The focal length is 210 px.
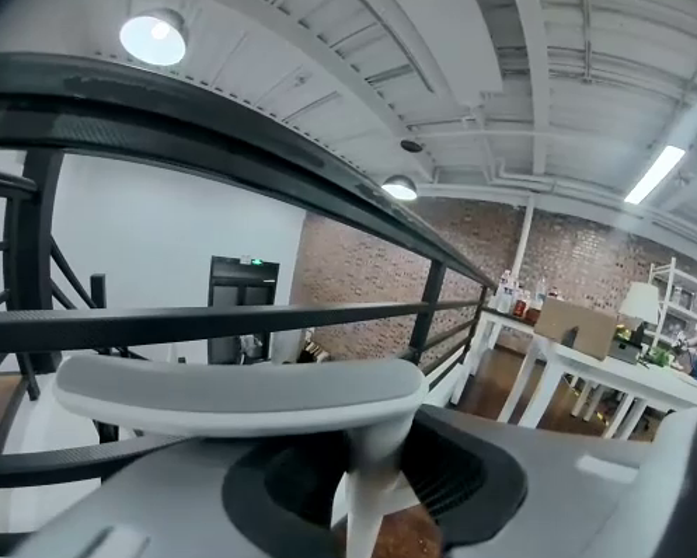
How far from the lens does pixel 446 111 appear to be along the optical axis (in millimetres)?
2231

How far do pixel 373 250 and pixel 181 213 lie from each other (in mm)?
4299

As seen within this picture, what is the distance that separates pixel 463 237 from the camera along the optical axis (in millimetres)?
3410

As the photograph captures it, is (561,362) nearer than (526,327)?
Yes

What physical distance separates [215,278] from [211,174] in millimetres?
5909

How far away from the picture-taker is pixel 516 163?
259.1 cm

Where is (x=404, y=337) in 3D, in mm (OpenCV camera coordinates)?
(1113, 1158, 4020)

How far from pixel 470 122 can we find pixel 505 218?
1670mm

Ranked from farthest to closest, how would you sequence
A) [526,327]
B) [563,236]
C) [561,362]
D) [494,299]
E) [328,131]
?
[328,131]
[563,236]
[494,299]
[526,327]
[561,362]

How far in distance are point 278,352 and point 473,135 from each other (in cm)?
704.1

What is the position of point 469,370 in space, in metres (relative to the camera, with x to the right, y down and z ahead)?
(0.843, 0.638, 1.258)

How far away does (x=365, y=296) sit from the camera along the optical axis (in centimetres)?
475.0

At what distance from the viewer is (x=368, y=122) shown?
9.958 ft

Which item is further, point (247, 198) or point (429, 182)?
point (247, 198)

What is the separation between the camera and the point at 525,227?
8.612ft

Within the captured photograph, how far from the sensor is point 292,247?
6.33m

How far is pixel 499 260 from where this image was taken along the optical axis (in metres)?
2.98

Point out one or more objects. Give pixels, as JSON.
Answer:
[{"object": "stem", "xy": [375, 491]}]
